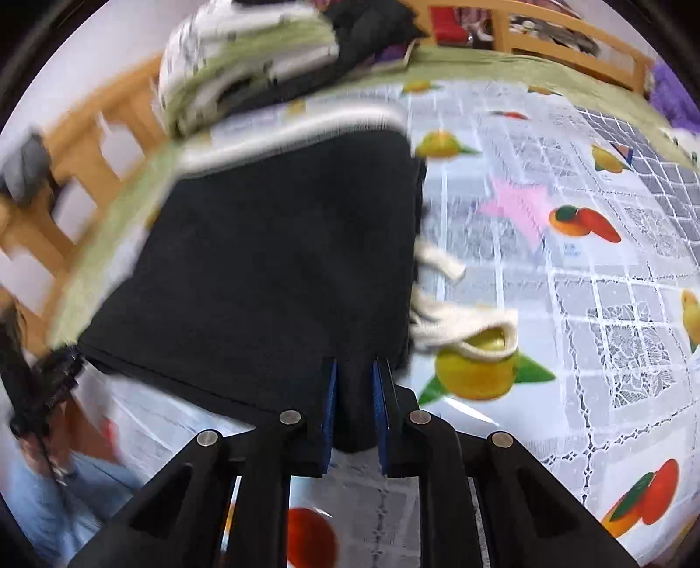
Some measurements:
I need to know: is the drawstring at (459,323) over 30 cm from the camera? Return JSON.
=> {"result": false}
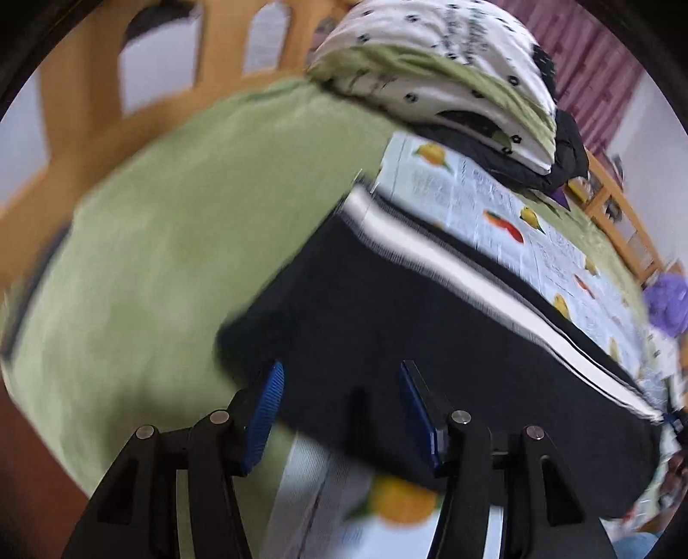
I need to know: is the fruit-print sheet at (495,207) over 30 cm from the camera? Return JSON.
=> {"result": true}
